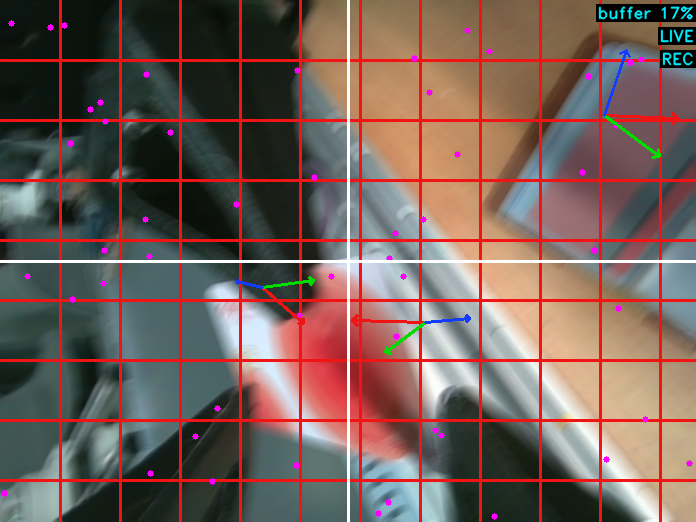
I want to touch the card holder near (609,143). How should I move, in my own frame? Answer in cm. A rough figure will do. Move the gripper 12 cm to the right, 3 cm up and 13 cm forward.
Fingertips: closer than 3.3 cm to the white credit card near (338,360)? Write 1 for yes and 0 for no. 1
